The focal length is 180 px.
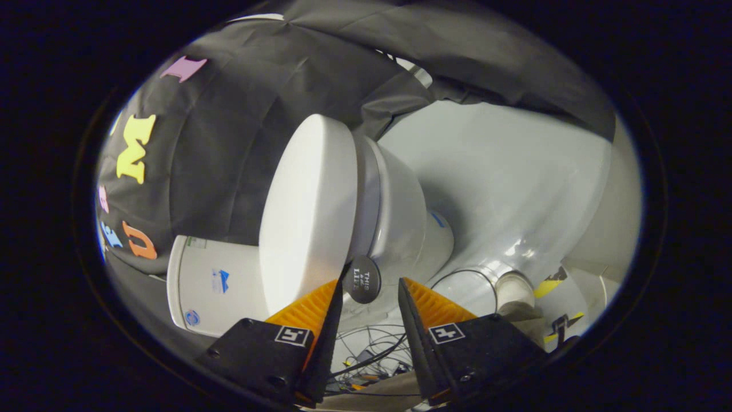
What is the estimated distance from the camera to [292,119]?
0.744m

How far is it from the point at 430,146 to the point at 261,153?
0.783m

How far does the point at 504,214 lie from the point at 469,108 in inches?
17.97

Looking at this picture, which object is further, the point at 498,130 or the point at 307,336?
the point at 498,130

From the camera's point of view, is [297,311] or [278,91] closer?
[297,311]

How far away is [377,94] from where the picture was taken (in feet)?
2.432

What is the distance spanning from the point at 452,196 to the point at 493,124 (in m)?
0.327

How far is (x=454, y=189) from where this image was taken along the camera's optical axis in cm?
52.6

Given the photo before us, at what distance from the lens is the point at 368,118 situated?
0.863 m

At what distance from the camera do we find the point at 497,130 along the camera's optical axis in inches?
17.07

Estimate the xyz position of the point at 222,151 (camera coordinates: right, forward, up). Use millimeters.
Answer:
(-710, 613, 314)

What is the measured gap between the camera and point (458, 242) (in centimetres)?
48.5

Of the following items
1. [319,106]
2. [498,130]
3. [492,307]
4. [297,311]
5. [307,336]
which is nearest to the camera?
[307,336]

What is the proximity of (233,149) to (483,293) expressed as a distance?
45.67 inches

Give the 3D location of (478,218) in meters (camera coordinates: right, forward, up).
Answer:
(0.306, 0.461, -0.031)

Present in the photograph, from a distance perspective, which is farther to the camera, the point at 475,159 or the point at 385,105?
the point at 385,105

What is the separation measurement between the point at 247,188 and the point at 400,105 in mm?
930

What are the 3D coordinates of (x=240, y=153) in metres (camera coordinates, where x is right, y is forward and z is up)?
(-0.635, 0.687, 0.307)

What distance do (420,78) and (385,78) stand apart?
0.192m

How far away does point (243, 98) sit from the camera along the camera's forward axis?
51.9 centimetres

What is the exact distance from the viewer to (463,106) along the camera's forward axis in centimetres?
52.7

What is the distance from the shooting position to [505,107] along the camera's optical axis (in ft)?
1.300

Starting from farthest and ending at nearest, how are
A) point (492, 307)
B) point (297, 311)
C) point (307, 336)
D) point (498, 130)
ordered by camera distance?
point (498, 130)
point (492, 307)
point (297, 311)
point (307, 336)
